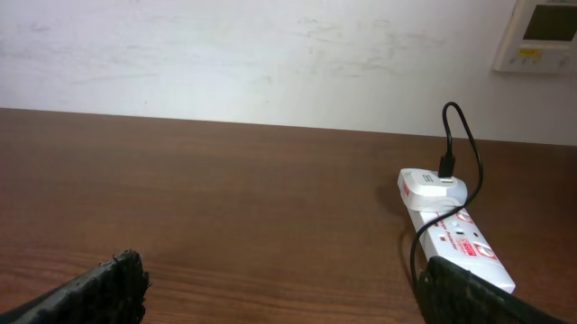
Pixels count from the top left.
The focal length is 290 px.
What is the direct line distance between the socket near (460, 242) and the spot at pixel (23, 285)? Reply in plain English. The socket near (460, 242) and the spot at pixel (23, 285) are 43.3cm apart.
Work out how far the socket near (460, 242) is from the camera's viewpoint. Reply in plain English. The estimated depth of the socket near (460, 242) from the camera is 30.5cm.
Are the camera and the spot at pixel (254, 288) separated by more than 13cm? Yes.
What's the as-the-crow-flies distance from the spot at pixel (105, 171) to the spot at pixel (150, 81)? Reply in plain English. Taking depth into account, the spot at pixel (105, 171) and the spot at pixel (150, 81) are 23.5cm apart.
